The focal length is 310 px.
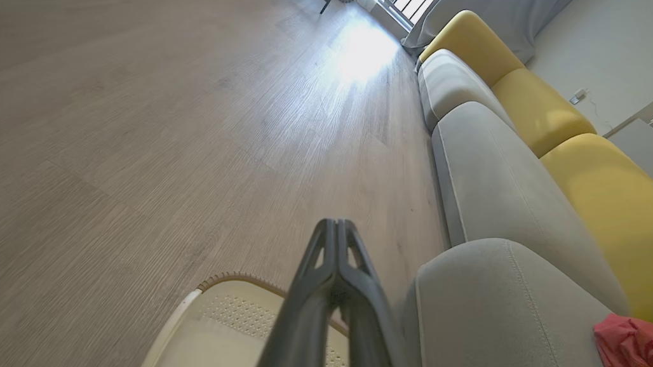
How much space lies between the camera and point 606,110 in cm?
195.2

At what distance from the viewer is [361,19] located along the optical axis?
2949 mm

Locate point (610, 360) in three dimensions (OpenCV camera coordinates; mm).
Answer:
(428, 269, 423)

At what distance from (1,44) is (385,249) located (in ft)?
3.223

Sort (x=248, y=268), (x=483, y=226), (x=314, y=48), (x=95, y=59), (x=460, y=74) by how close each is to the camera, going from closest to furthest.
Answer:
(x=248, y=268), (x=95, y=59), (x=483, y=226), (x=314, y=48), (x=460, y=74)

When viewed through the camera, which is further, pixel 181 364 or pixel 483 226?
pixel 483 226

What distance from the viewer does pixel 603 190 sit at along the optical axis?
1318mm

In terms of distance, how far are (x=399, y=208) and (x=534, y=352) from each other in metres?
0.714

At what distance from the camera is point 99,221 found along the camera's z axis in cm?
51.3

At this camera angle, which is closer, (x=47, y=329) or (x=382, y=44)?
(x=47, y=329)

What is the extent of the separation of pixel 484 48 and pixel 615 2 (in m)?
1.263

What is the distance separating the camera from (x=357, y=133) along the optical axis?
1.317 metres

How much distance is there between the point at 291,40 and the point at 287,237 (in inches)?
45.25

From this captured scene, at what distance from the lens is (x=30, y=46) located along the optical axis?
2.125ft

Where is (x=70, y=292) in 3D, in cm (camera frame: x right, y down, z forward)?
(-35.0, 14.9, 43.0)

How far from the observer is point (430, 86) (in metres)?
2.170

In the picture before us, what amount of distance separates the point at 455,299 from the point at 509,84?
8.515 feet

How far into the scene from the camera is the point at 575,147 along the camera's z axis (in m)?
1.603

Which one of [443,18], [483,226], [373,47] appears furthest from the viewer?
[443,18]

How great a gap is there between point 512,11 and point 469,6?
46.0cm

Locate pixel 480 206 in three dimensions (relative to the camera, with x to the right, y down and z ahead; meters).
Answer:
(0.537, 0.081, 1.061)

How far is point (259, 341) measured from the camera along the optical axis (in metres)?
0.468

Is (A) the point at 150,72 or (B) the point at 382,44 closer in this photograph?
(A) the point at 150,72
